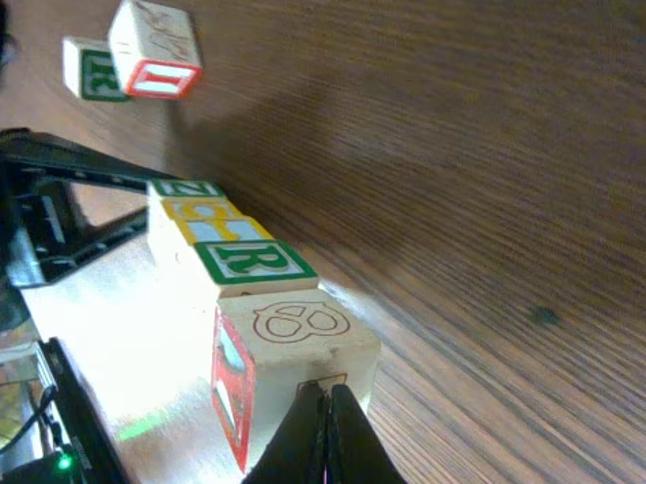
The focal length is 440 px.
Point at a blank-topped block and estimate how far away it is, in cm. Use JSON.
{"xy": [153, 42], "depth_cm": 19.6}
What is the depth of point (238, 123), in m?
0.20
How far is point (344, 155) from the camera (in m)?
0.15
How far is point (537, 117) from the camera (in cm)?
10.4
